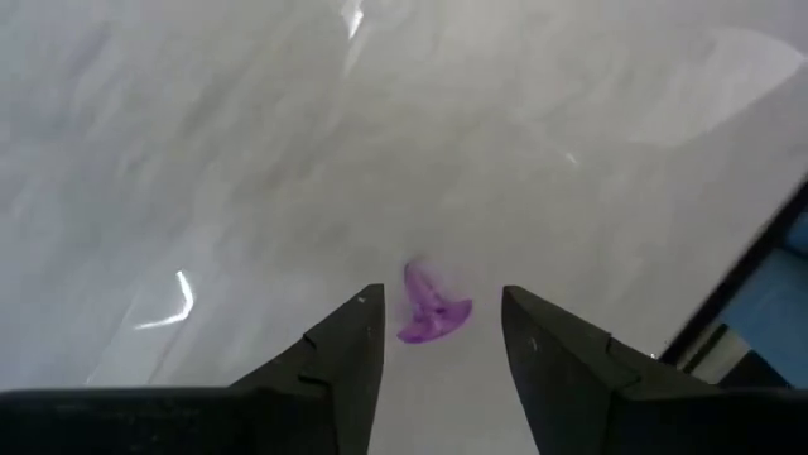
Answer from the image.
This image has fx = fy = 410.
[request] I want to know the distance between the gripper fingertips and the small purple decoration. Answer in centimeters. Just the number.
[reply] 2.4
